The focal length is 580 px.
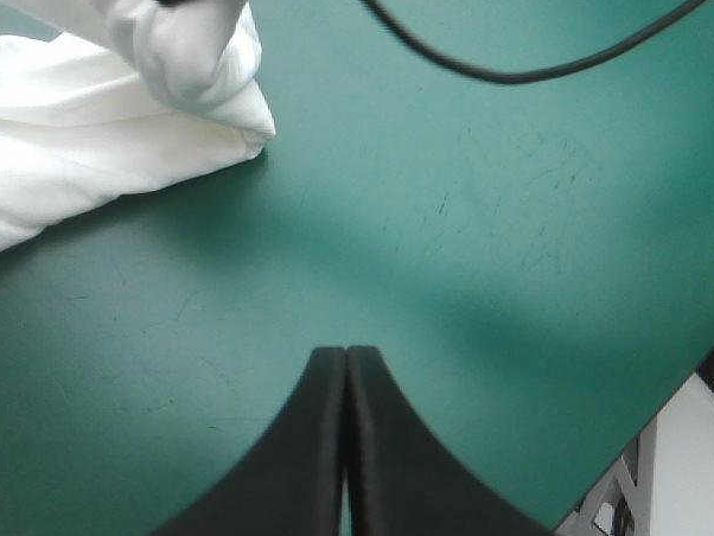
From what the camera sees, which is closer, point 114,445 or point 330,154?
point 114,445

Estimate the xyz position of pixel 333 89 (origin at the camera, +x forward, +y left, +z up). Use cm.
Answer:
(48.7, 1.9, 15.1)

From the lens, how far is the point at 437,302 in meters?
0.46

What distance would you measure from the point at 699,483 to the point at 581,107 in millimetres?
370

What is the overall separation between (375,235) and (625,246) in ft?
0.74

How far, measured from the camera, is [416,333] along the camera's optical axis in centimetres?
44.6

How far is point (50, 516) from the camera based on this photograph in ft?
1.17

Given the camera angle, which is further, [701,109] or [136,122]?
[701,109]

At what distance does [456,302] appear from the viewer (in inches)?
18.17

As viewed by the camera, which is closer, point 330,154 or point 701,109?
point 330,154

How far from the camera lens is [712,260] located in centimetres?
53.6

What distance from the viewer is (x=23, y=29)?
0.43 m

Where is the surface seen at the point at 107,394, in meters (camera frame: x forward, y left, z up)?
(0.381, 0.160, -0.081)

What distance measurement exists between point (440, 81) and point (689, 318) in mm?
295

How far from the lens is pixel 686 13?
0.61 meters

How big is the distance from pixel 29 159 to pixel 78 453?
189 mm

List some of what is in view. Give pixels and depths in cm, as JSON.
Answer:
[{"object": "T-shirt", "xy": [99, 133], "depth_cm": 40.2}]

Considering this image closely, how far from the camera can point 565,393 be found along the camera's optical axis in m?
0.46
